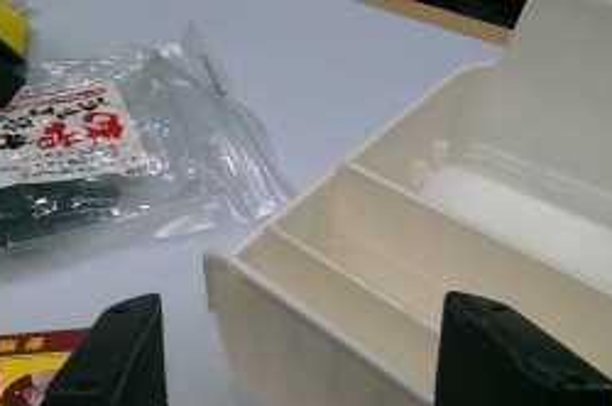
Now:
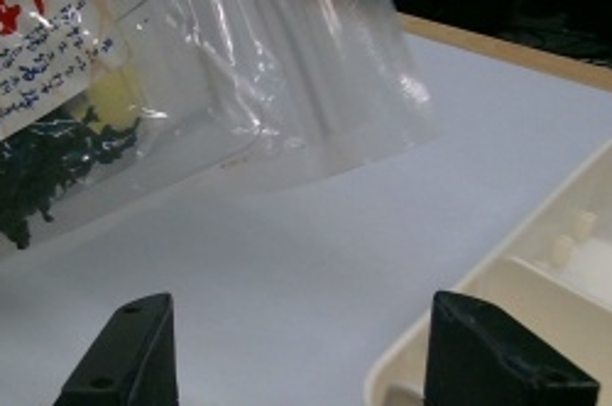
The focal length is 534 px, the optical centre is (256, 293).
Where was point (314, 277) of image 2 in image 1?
[193, 206]
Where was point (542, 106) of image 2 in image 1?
[416, 54]
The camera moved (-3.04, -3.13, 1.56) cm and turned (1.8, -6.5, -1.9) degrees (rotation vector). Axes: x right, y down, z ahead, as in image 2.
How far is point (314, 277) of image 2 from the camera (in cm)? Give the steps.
Match in image 1: (193, 206)
Lens distortion: small
Corrected for the turn = (193, 206) rotated by (-1.8, 6.5, 1.9) degrees = (257, 223)
Disparity in x = 257 - 314 = -57 px
Pixels from centre = 257 - 256 = 1 px
Depth = (focal length · move right - pixels from centre · move ahead) / disparity = (534 · (-3.04) - 1 · 1.56) / (-57) = (-1623.36 - 1.56) / (-57) = -1624.92 / (-57) = 28.5 cm
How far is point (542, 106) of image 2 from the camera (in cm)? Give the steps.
Match in image 1: (416, 54)
Lens distortion: small
Corrected for the turn = (416, 54) rotated by (-1.8, 6.5, 1.9) degrees = (490, 71)
Disparity in x = 490 - 542 = -52 px
Pixels from centre = 490 - 256 = 234 px
Depth = (focal length · move right - pixels from centre · move ahead) / disparity = (534 · (-3.04) - 234 · 1.56) / (-52) = (-1623.36 - 365.04) / (-52) = -1988.4 / (-52) = 38.2 cm
